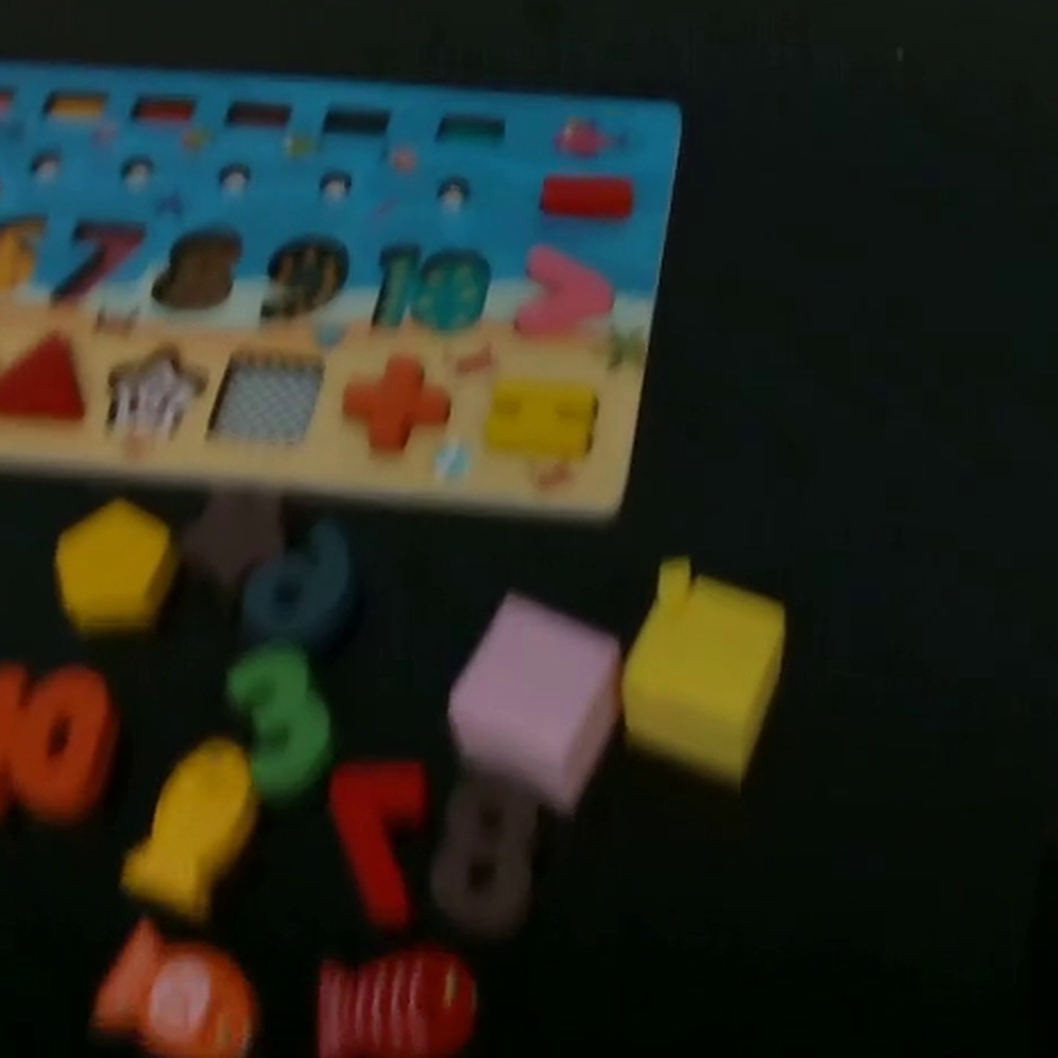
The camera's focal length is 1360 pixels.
Measured from the camera, the farther of the yellow pentagon at (114, 558) and the board is the board.
To fit around the yellow pentagon at (114, 558), the fingers should spread 3.7 cm.
The depth of the yellow cube at (703, 662) is 38.6 cm.
